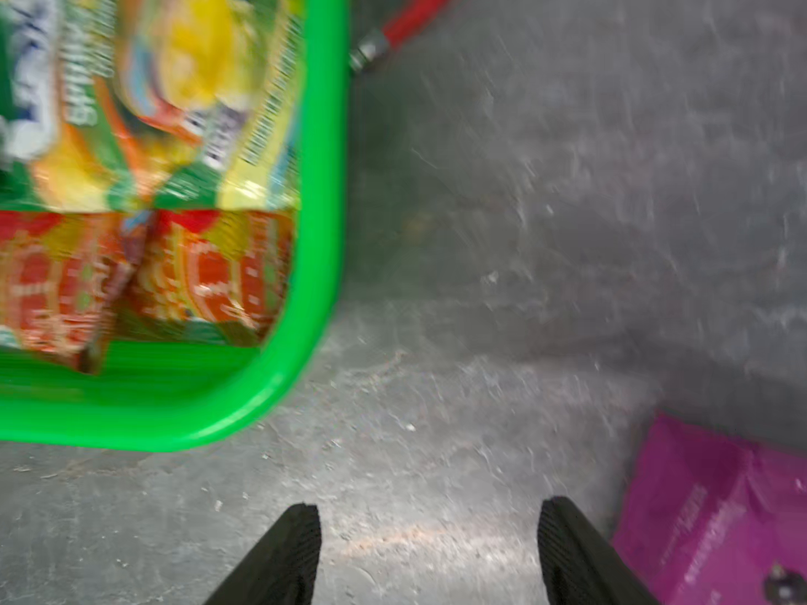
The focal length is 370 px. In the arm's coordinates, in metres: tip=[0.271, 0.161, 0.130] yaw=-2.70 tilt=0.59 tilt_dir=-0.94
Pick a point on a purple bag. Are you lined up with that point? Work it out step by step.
Purple bag: pixel (787, 566)
Where the gripper would land: (458, 443)
Gap right in the image ≈ 0.123 m
Gap up in the image ≈ -0.027 m
Image right, in the arm's axes = (cos(yaw), sin(yaw)) = (cos(-2.70), sin(-2.70)) = (-0.904, -0.427)
Image up, in the arm's axes = (-sin(yaw), cos(yaw)) = (0.427, -0.904)
Move = gap right × image right + gap up × image up = 0.123 × (-0.904, -0.427) + (-0.027) × (0.427, -0.904) = (-0.123, -0.028) m
Goal = tip + move = (0.271, 0.161) + (-0.123, -0.028) = (0.148, 0.133) m
Length of the move = √((-0.123)² + (-0.028)²) = 0.126 m
Lined up (within 0.02 m)? 0.126 ≥ 0.02, so no
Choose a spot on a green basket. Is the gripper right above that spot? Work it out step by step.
Green basket: pixel (170, 396)
Where the gripper would land: (458, 443)
Gap right in the image ≈ -0.109 m
Gap up in the image ≈ 0.029 m
Image right, in the arm's axes = (cos(yaw), sin(yaw)) = (cos(-2.70), sin(-2.70)) = (-0.904, -0.427)
Image up, in the arm's axes = (-sin(yaw), cos(yaw)) = (0.427, -0.904)
Move = gap right × image right + gap up × image up = -0.109 × (-0.904, -0.427) + 0.029 × (0.427, -0.904) = (0.111, 0.020) m
Goal = tip + move = (0.271, 0.161) + (0.111, 0.020) = (0.382, 0.181) m
Length of the move = √(0.111² + 0.020²) = 0.113 m
Lined up (within 0.02 m)? 0.113 ≥ 0.02, so no
